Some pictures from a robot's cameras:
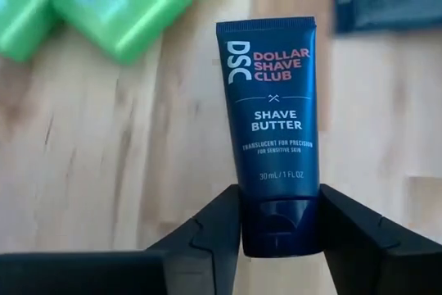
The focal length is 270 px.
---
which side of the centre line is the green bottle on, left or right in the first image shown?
Left
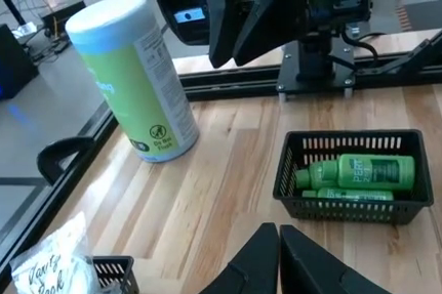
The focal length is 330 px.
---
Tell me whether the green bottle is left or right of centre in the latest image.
Right
